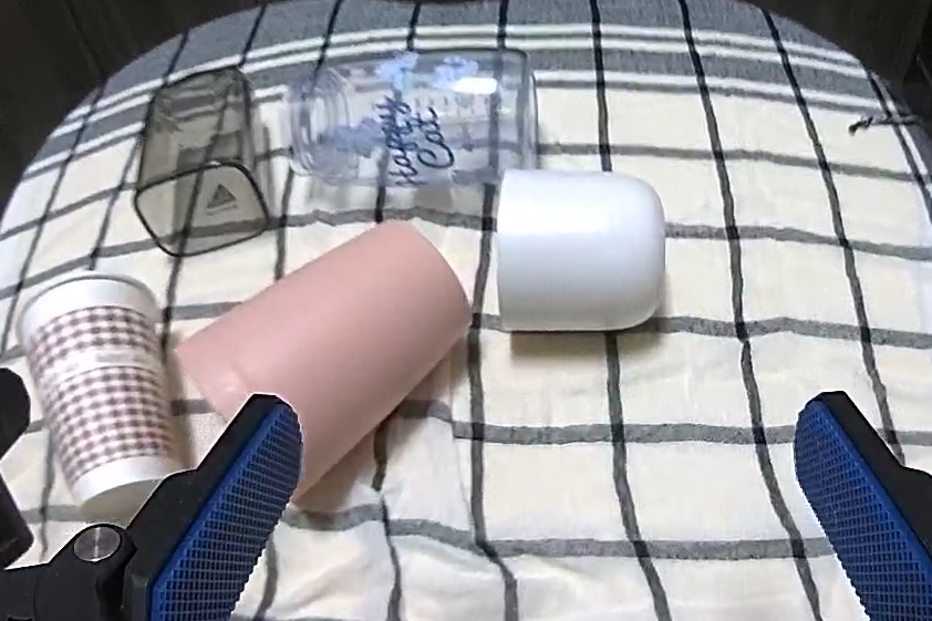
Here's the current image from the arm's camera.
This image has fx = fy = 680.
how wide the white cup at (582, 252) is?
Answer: 65 mm
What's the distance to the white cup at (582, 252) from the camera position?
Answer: 253 mm
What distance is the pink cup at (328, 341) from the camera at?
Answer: 226 mm
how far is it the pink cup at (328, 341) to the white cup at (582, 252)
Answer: 98 mm
